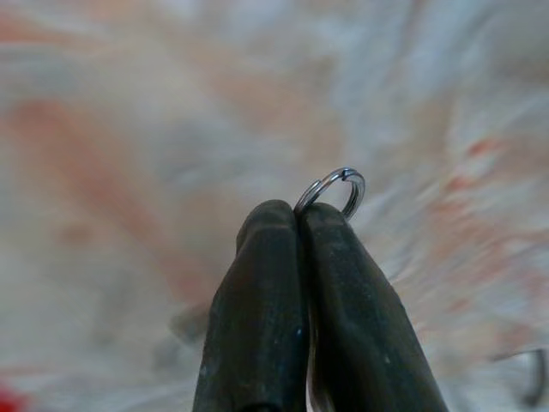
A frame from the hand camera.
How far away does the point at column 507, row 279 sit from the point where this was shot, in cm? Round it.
about 30 cm
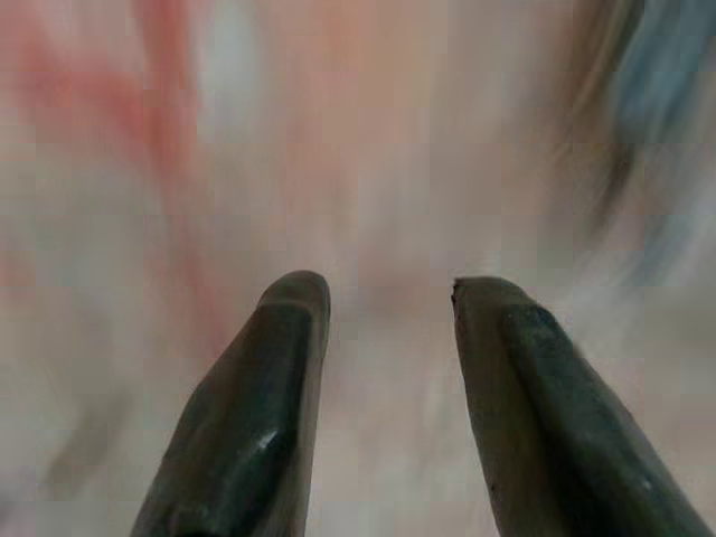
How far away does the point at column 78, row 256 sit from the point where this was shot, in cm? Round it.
about 15 cm
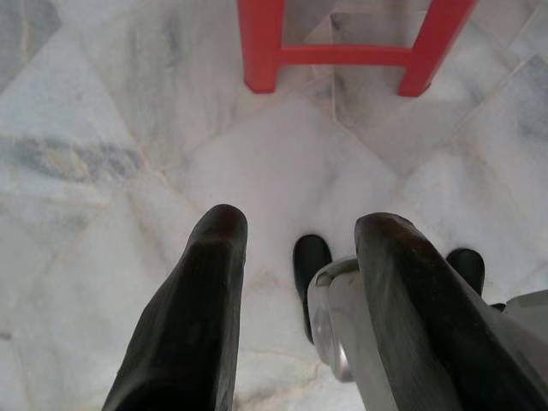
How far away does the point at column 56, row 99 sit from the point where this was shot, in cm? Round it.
about 69 cm
